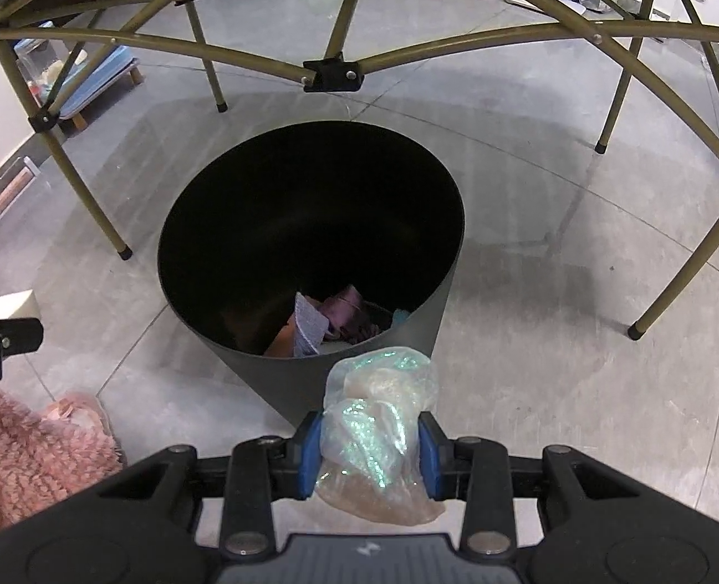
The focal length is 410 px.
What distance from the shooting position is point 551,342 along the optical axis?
0.507m

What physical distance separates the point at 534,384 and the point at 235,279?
0.377m

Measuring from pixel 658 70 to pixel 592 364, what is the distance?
1.209 metres

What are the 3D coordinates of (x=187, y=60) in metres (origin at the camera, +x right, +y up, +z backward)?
(-0.540, 0.739, -1.071)

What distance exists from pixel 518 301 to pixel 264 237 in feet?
1.147

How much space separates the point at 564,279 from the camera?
557 mm

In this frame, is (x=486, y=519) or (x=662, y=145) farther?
(x=662, y=145)

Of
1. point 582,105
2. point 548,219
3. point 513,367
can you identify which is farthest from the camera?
point 582,105

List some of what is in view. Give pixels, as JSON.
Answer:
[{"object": "crumpled clear plastic bag", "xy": [380, 413]}]

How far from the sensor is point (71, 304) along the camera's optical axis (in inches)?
23.79

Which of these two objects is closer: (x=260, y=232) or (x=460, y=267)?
(x=260, y=232)

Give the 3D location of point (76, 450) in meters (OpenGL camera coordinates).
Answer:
(-0.291, -0.154, -0.325)

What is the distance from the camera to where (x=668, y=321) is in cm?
50.6

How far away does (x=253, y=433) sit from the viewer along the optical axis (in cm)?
47.3

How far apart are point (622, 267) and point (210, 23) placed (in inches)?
62.04

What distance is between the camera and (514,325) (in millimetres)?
524

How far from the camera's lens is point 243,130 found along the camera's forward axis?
80.3cm

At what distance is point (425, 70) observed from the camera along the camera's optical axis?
88.9cm
